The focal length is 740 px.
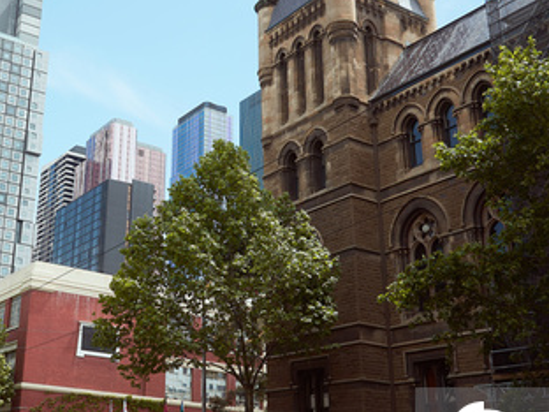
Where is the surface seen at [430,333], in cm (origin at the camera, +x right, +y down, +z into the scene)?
(582, 490, 3020)

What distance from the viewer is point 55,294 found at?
46312 mm

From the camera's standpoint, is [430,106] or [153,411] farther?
[153,411]

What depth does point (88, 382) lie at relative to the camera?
150 ft

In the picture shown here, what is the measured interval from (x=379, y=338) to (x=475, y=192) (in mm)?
6913

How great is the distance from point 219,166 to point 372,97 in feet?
28.8

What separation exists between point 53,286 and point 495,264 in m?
32.6

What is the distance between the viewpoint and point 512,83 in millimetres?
21558

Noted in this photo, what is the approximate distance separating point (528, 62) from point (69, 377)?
33356 millimetres

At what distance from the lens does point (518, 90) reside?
21437 mm

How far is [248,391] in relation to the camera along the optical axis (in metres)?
28.8

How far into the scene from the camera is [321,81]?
3727 cm

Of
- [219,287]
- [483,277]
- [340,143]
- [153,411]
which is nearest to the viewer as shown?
[483,277]

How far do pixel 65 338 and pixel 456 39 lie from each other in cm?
2866

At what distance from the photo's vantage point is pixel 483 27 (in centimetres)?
3385

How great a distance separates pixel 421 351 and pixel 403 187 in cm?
692

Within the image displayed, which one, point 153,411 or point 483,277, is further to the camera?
point 153,411

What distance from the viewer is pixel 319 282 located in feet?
102

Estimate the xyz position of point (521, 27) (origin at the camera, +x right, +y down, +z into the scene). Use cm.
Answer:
(891, -662, 2933)

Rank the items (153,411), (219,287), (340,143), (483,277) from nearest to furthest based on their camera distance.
(483,277)
(219,287)
(340,143)
(153,411)

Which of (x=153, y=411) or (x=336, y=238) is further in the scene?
(x=153, y=411)

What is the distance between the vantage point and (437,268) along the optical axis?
70.7 ft

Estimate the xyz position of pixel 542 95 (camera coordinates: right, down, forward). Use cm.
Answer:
(697, -294, 2128)
